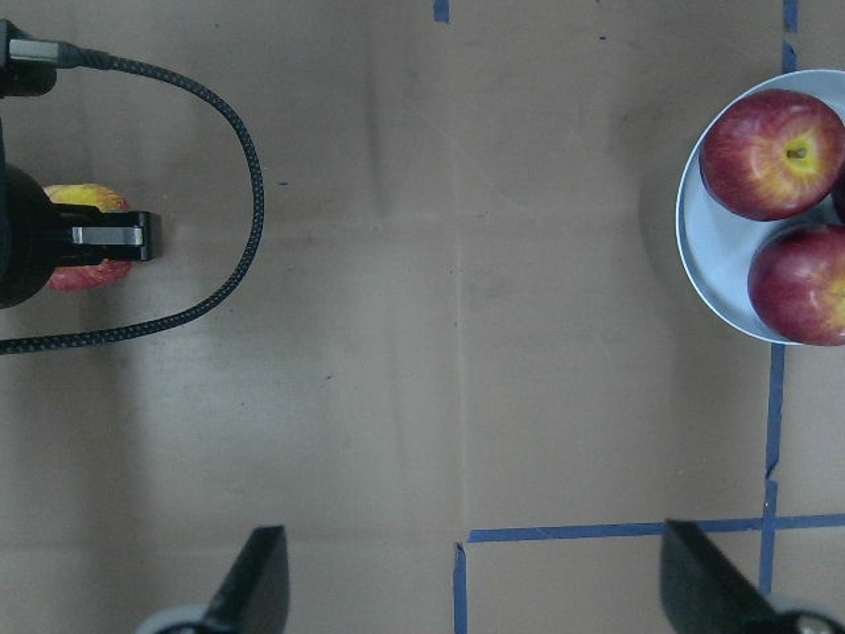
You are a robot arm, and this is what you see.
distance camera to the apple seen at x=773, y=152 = 35cm
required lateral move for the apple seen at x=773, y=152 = right
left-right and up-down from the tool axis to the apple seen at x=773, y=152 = right 19cm, up 13cm
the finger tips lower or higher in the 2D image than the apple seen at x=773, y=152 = lower
